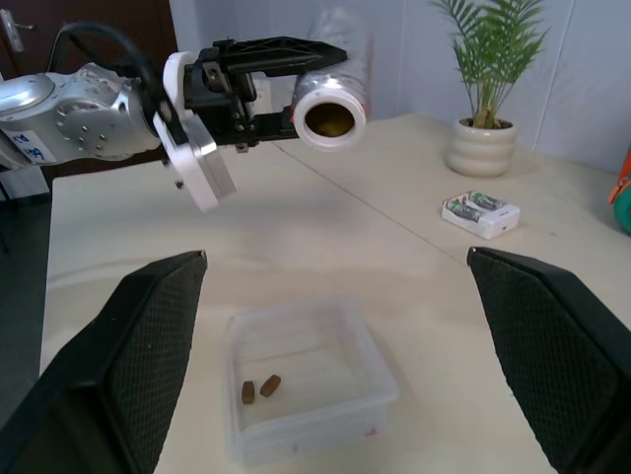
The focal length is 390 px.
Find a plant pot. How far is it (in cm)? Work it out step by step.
Location: (478, 152)
Opposite edges: (449, 147), (513, 150)
Size in pixels = √((513 - 449)² + (150 - 147)²) = 64 px
Real size ≈ 10.1 cm
Distance from the camera = focal length · real size / size in pixels = 390 · 10.1 / 64 = 61.5 cm
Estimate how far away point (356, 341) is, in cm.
33.3
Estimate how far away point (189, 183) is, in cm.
25.6
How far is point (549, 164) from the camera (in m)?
0.69
